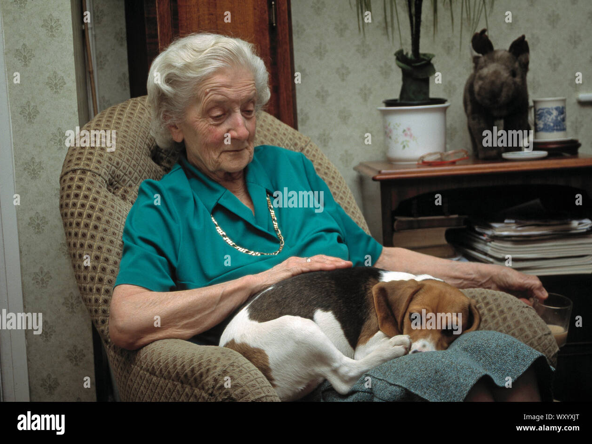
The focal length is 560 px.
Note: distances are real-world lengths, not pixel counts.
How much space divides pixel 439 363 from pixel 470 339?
0.42 ft

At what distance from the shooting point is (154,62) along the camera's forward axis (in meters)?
1.40

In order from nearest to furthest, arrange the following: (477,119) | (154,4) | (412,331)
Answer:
(412,331) → (154,4) → (477,119)

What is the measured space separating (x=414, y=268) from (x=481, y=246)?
0.62 m

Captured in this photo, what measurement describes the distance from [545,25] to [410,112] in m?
0.87

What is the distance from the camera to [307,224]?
144cm

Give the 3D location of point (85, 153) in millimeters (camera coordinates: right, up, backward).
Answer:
(-540, 177, -1444)

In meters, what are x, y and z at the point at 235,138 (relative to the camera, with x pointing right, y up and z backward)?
(-0.15, 0.20, -1.36)

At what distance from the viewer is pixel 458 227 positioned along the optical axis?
2.19 metres

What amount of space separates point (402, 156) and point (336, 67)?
1.80 ft

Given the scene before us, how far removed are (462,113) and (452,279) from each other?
1.13 meters

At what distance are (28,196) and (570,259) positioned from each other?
6.01ft

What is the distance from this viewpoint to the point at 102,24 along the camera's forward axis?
2.13 meters

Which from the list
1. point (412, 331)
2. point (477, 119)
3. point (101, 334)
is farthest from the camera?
point (477, 119)

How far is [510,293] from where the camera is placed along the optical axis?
4.88ft

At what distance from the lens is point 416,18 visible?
1.99 meters

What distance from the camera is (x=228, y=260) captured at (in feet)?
4.38

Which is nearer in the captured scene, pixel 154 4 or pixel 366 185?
pixel 154 4

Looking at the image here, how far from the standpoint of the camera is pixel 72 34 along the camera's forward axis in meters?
1.75

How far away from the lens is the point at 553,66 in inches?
93.7

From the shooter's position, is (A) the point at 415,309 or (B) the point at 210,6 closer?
(A) the point at 415,309

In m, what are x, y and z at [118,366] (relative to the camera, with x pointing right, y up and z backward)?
(-0.39, -0.32, -1.23)

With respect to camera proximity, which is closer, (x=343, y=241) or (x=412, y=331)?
(x=412, y=331)
